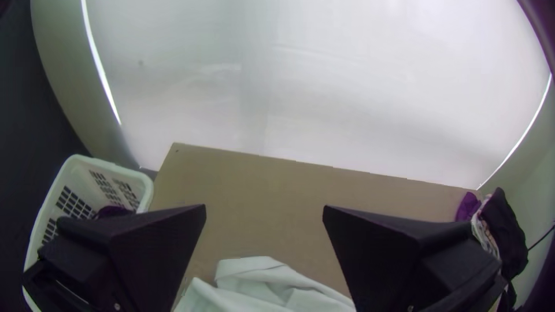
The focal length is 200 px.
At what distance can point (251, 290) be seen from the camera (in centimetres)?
29.4

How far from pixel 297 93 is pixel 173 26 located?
360 millimetres

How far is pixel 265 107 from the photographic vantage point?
1.730 feet

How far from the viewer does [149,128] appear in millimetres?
653

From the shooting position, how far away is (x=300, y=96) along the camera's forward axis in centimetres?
48.5

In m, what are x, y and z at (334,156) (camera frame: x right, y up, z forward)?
(0.227, 0.011, 0.613)

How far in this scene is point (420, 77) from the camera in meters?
0.359

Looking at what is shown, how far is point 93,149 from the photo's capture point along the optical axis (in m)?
0.884

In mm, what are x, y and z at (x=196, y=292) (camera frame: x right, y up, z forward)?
(-111, -219, 264)

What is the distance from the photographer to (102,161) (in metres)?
0.422

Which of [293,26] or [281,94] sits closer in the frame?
[293,26]

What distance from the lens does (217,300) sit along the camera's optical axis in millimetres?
245

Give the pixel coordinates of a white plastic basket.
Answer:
(83, 165)

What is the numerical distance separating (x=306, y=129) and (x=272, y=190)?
22.3 cm

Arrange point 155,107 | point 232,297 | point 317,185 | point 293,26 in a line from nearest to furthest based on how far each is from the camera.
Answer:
point 232,297 → point 293,26 → point 317,185 → point 155,107

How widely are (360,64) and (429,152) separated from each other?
1.392 feet

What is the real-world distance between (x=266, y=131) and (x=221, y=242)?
34.9 cm

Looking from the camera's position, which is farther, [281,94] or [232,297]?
[281,94]
